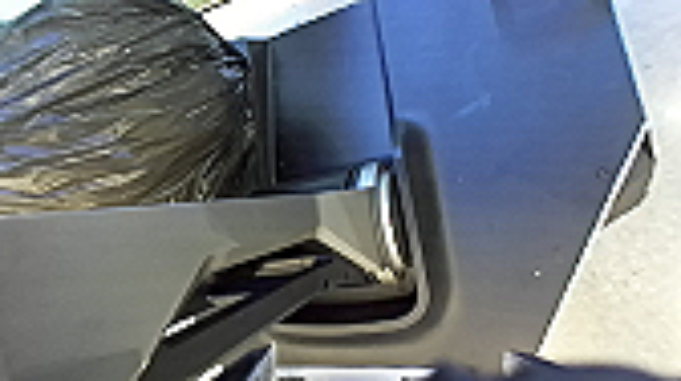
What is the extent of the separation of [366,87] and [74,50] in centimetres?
29.6

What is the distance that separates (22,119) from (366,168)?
278 millimetres

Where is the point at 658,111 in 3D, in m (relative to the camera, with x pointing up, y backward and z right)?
(0.118, -0.543, 0.475)

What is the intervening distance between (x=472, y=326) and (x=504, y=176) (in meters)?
0.151

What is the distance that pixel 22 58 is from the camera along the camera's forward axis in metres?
0.285

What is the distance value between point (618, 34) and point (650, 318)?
1.402 feet

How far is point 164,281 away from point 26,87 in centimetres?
24.3

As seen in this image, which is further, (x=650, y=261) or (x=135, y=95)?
(x=650, y=261)

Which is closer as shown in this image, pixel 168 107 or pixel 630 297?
pixel 168 107

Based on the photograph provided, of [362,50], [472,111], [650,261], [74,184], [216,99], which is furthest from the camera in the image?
[650,261]

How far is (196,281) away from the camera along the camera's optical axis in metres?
0.163

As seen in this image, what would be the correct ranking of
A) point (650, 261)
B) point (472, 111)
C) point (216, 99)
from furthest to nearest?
point (650, 261) > point (472, 111) > point (216, 99)

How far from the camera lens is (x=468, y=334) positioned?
1.164ft

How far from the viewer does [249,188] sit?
0.382 metres

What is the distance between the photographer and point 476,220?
0.368 metres

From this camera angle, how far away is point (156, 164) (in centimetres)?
30.1

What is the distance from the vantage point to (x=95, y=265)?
0.128 meters

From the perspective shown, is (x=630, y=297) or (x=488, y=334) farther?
(x=630, y=297)

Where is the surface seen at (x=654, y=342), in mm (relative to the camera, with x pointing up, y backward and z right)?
(-221, -529, 457)

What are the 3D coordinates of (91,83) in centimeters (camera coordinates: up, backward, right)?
(8.5, -28.7, -19.5)

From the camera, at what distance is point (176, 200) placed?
1.034ft

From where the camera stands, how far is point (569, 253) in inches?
13.34

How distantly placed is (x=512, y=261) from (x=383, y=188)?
5.72 inches
